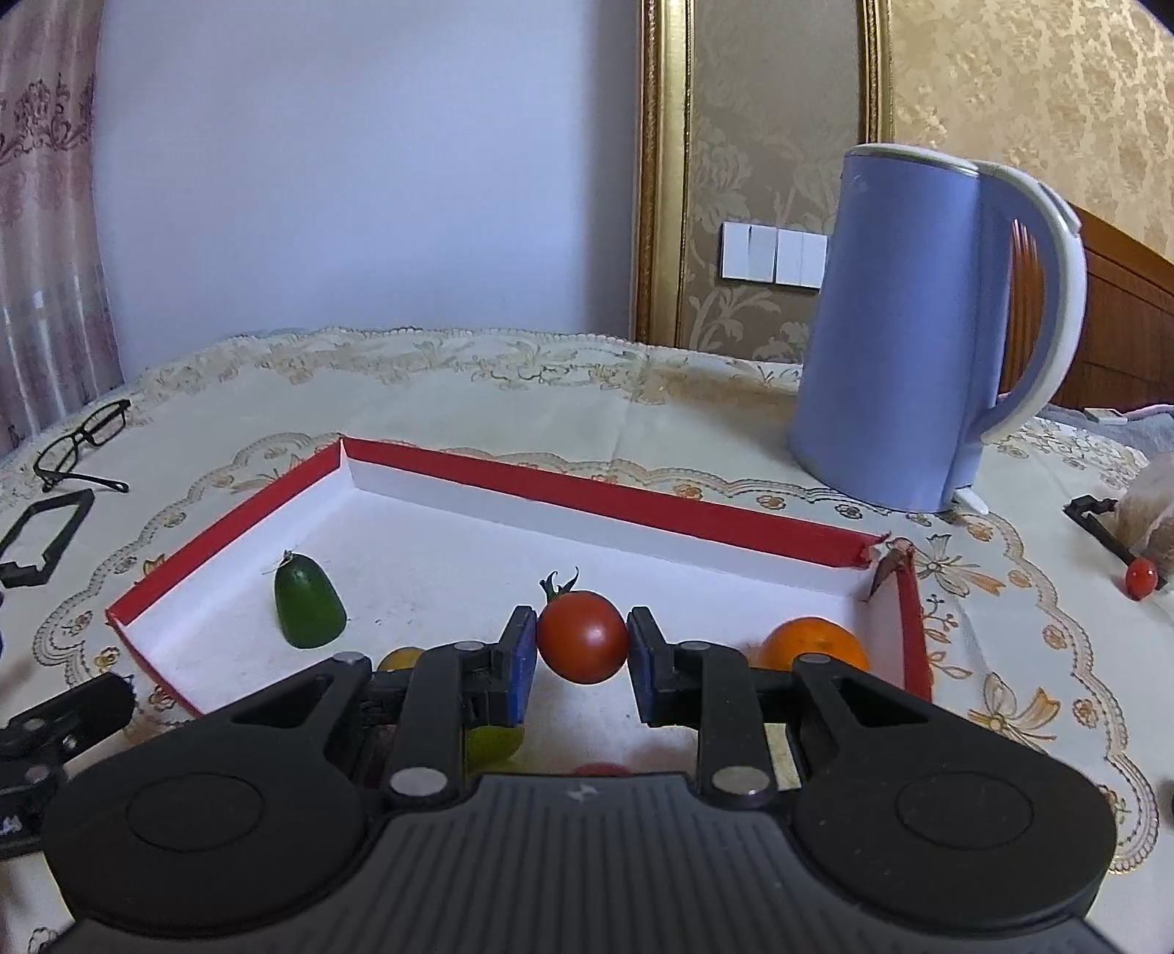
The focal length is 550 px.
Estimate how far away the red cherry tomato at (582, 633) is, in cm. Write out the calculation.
Actual span ≈ 2.3 cm
Edge pixels: (582, 591), (582, 683)
Span in the image = 683 - 591 = 92 px
Depth = focal length · actual span / span in the image = 550 · 2.3 / 92 = 13.8 cm
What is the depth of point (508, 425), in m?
0.410
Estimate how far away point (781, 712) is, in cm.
8.6
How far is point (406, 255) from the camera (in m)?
0.865
